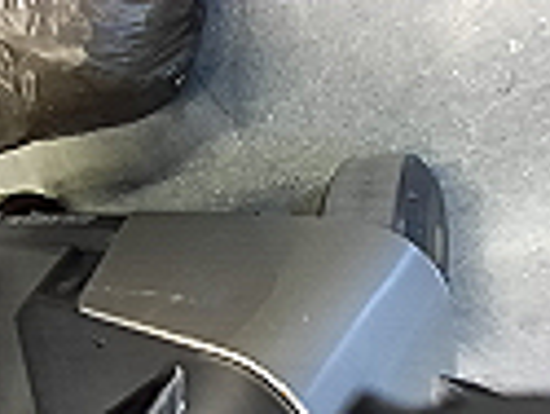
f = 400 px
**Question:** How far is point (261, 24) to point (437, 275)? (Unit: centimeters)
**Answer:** Around 29 cm.

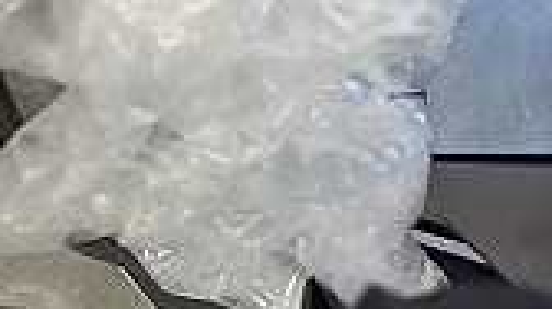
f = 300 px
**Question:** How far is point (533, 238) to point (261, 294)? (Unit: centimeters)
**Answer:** Around 20 cm.

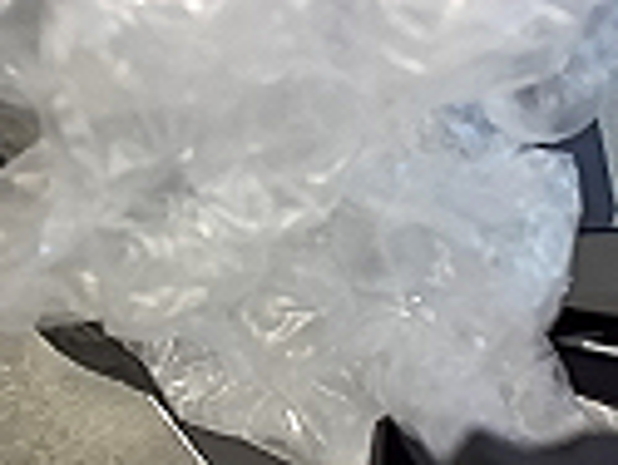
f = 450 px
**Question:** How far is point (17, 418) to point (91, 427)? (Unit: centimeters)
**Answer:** Around 9 cm.

